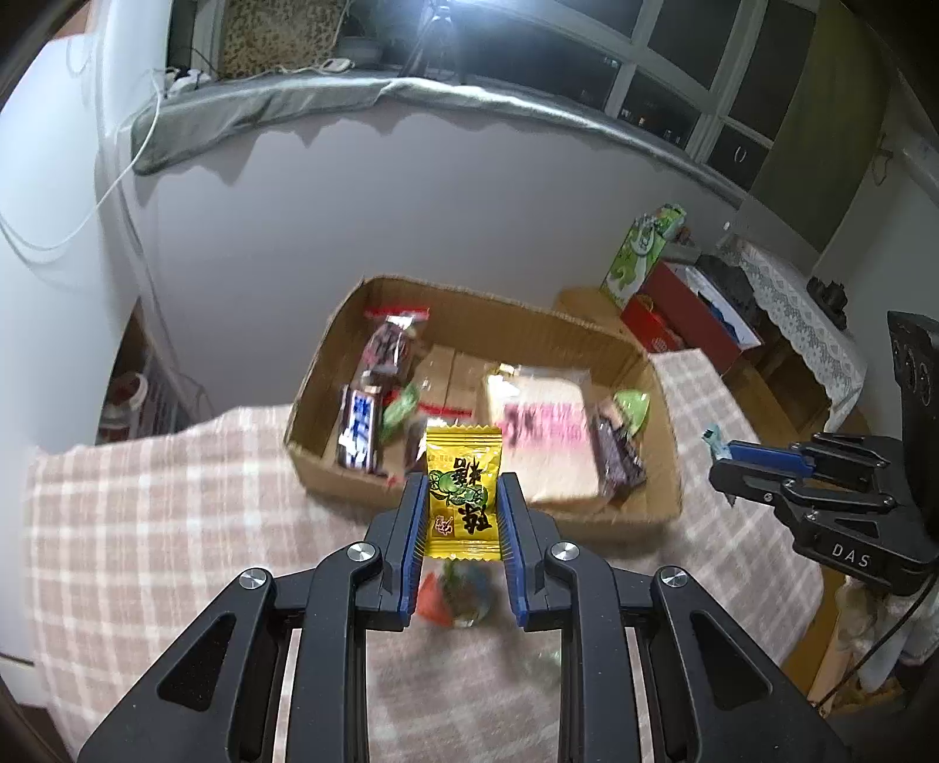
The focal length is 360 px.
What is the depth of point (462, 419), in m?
0.261
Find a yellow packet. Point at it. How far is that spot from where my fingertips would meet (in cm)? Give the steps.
Where the fingertips would meet: pixel (462, 484), depth ≈ 13.1 cm
Yellow packet: pixel (464, 456), depth ≈ 12.5 cm
Forward = object depth − fingertip depth = 12.5 − 13.1 = -0.6 cm
Right of the fingertips ≈ 0.1 cm
Down from the fingertips ≈ -1.1 cm
Distance = √(forward² + right² + down²) = √((-0.6)² + 0.1² + (-1.1)²) = 1.3 cm
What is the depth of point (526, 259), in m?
0.776
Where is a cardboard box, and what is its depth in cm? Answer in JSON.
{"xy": [487, 329], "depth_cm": 31.0}
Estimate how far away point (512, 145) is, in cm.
53.5
